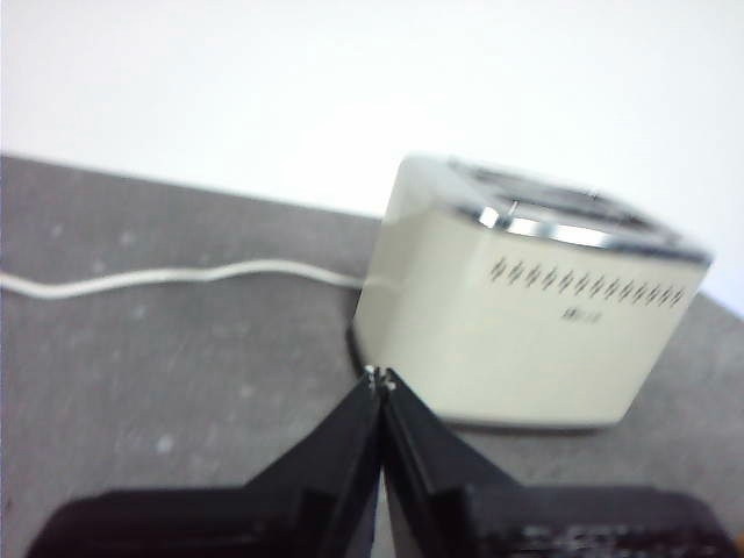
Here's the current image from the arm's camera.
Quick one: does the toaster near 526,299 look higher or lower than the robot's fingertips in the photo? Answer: higher
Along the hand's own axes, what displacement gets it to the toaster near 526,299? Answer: right by 3.9 in / down by 2.6 in / forward by 8.6 in
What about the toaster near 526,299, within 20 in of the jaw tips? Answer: yes
